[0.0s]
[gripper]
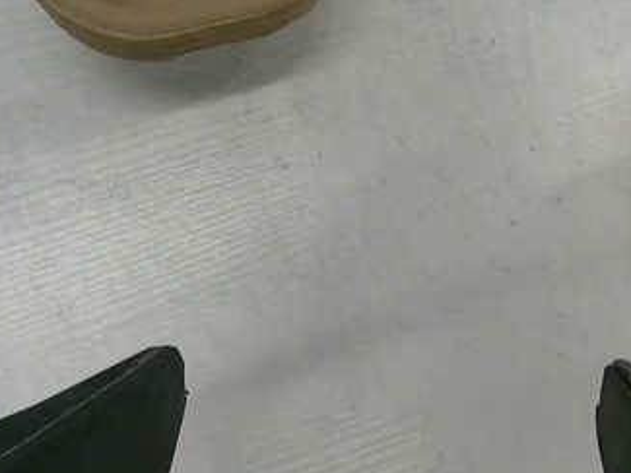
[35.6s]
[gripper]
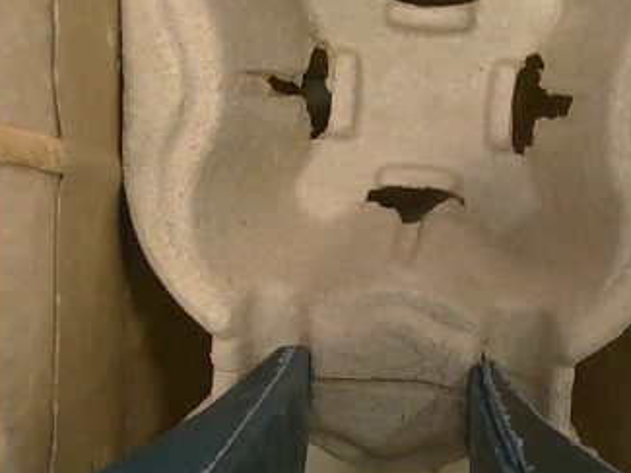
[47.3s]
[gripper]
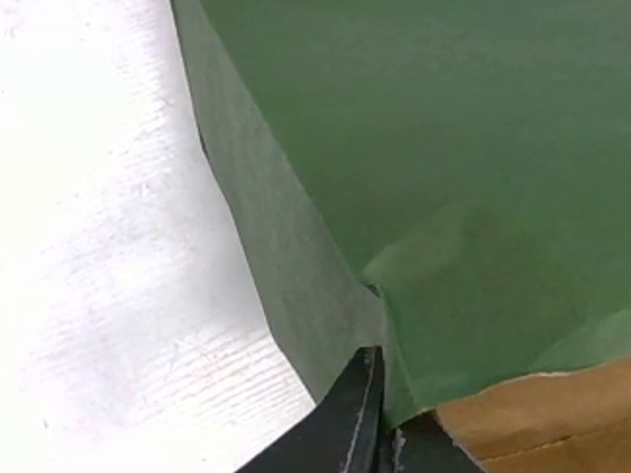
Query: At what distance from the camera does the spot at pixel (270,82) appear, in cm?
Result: 21.1 centimeters
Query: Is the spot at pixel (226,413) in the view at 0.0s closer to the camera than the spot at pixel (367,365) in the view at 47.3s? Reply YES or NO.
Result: NO
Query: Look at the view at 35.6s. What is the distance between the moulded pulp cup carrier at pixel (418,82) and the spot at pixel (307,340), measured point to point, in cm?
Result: 6.1 centimeters
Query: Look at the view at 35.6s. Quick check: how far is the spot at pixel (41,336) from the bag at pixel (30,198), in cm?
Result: 2.3 centimeters
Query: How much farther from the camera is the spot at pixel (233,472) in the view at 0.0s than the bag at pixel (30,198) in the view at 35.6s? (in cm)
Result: 17.0 centimeters
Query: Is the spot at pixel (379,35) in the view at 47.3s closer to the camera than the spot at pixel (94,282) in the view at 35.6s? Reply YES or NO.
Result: NO
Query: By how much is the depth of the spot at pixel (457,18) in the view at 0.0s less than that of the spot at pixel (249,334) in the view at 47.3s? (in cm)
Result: 5.1 centimeters
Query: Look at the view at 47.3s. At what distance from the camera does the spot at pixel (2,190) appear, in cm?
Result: 35.4 centimeters
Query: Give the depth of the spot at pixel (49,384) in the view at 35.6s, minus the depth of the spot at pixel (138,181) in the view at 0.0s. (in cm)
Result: -17.4 centimeters
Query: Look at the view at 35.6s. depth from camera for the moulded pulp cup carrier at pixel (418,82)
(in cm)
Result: 16.6 centimeters
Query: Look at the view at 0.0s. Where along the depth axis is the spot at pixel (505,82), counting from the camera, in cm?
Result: 33.0 centimeters
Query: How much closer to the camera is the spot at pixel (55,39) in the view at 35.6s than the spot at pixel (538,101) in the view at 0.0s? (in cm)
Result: 19.3 centimeters
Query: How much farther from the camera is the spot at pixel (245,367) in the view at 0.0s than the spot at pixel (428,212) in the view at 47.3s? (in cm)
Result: 15.4 centimeters
